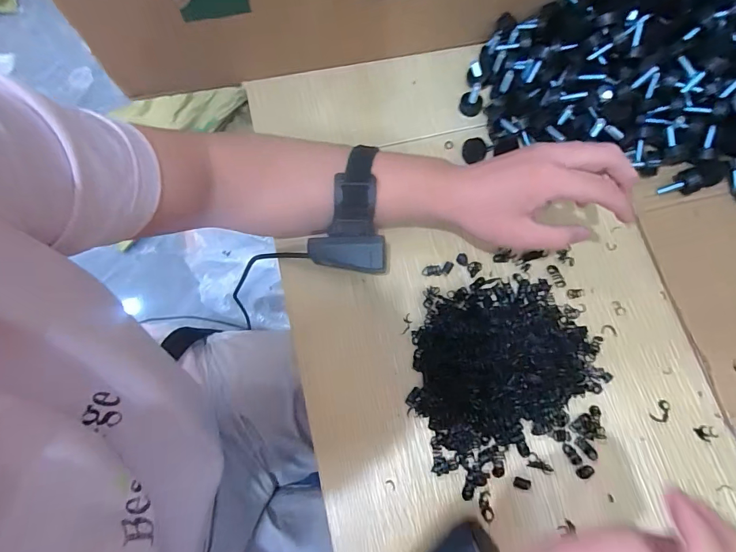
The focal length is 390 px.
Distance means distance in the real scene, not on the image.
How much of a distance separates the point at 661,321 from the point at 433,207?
0.24m

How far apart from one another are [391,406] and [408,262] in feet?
0.44

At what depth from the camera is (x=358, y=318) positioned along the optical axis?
0.36 metres

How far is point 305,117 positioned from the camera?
43.9 centimetres

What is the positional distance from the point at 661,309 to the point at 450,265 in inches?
7.96

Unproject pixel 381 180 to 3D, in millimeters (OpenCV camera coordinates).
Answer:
(11, -80, 328)

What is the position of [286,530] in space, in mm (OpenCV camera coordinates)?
(-95, 297, 456)

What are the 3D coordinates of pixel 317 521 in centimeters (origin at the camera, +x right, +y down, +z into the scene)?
(-6.1, 29.7, 47.4)

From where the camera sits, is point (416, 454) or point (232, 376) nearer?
point (416, 454)

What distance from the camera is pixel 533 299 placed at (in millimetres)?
364

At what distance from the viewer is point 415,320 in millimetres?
361

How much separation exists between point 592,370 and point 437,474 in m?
0.16

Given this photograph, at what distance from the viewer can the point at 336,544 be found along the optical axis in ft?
1.02

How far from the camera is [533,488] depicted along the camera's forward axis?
324mm

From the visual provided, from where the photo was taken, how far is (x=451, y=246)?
0.38 metres

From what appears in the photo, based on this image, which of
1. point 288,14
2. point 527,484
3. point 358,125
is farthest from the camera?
point 358,125

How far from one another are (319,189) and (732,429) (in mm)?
413

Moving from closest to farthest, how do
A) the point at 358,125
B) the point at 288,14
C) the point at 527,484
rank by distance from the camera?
1. the point at 527,484
2. the point at 288,14
3. the point at 358,125

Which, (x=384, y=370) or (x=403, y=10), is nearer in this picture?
(x=384, y=370)

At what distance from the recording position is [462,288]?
369 mm

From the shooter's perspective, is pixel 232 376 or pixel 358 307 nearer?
pixel 358 307

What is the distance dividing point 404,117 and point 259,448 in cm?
41.6

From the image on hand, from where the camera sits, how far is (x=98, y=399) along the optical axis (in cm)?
26.9
